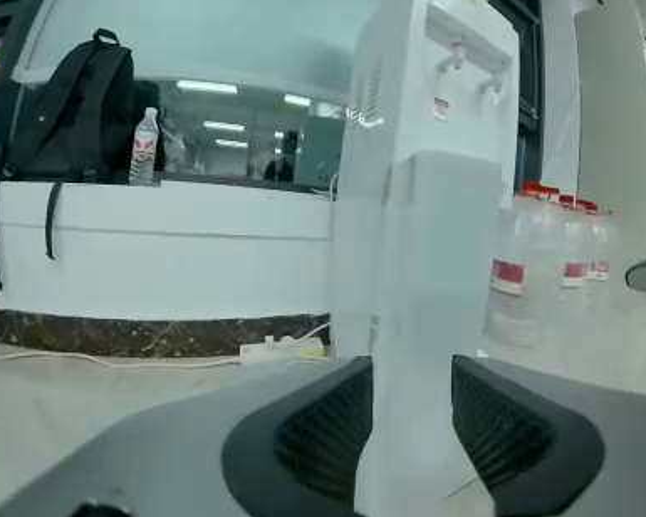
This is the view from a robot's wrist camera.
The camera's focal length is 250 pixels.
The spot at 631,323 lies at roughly 541 millimeters from the camera.
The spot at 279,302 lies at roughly 628 millimeters from the camera.
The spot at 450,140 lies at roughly 375 millimeters from the camera.
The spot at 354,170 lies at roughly 483 millimeters from the camera.
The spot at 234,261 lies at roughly 588 millimeters from the camera.
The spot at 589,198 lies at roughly 802 millimeters from the camera.
